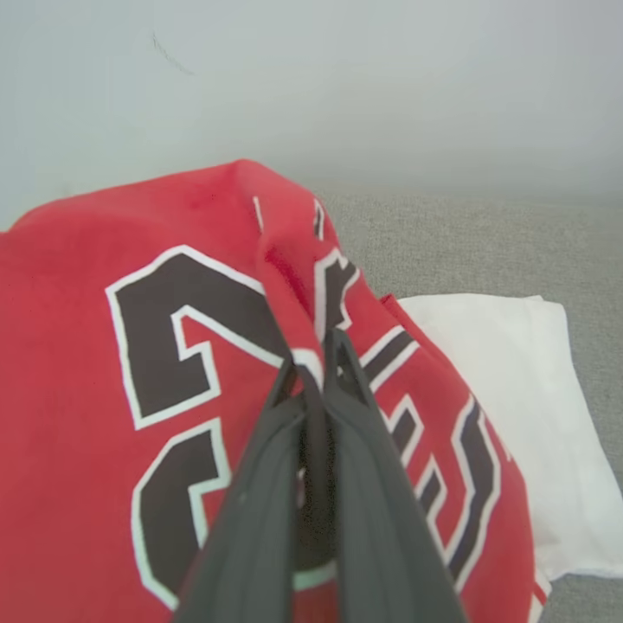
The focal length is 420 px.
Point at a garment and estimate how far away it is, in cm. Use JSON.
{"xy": [498, 334], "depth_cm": 20.2}
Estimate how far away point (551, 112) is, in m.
0.332
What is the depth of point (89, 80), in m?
0.354
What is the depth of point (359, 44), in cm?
30.8
